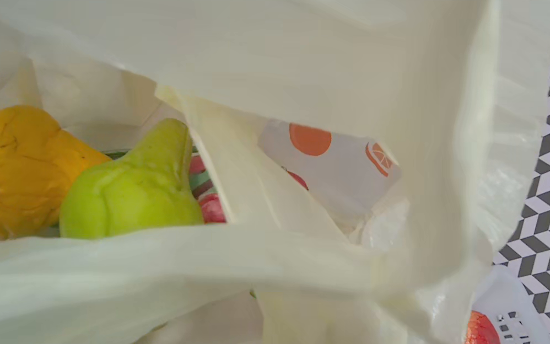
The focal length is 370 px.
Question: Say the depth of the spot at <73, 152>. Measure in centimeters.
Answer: 19.8 cm

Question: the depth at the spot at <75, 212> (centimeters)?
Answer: 16.6 cm

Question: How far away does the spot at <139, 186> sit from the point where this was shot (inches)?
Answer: 6.6 in

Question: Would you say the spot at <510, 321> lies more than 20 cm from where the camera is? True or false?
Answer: true

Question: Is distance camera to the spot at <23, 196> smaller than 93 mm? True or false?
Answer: false

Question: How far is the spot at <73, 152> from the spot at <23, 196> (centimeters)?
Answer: 3.1 cm

